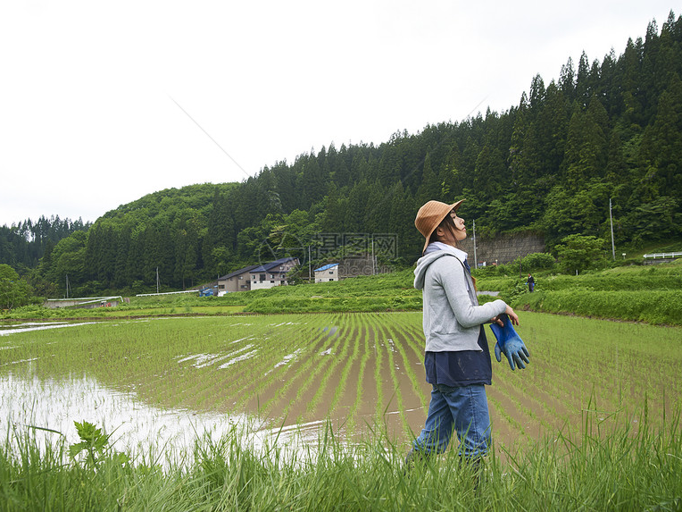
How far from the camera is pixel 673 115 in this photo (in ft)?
107

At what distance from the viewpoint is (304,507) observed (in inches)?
50.8

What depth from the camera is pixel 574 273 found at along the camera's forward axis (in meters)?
23.5

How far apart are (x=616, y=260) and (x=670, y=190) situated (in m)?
11.4

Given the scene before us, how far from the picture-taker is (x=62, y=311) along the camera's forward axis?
1126 inches

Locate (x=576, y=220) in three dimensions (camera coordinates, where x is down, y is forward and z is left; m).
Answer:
(-2.98, 35.51, -19.55)

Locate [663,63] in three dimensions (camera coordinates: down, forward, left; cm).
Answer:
(-1950, 4360, -3274)

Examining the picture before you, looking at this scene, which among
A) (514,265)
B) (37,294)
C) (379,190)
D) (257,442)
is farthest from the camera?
(37,294)

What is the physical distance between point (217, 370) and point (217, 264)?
5604 cm

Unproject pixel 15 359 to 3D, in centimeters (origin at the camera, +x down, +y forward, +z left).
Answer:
(228, 901, 716)

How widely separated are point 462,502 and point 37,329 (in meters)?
21.7

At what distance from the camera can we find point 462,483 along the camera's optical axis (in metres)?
1.55

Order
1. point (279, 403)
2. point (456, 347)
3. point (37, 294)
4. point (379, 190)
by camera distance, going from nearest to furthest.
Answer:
1. point (456, 347)
2. point (279, 403)
3. point (379, 190)
4. point (37, 294)

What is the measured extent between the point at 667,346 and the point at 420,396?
18.1 ft

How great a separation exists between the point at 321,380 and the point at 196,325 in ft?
39.3

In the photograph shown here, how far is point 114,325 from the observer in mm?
18345

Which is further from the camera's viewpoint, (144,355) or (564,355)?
(144,355)

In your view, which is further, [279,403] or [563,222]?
[563,222]

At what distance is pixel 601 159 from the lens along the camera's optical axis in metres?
37.5

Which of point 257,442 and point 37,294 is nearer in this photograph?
point 257,442

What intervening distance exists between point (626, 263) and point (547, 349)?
64.4ft

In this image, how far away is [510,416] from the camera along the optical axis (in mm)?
4356

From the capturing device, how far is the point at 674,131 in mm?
32095
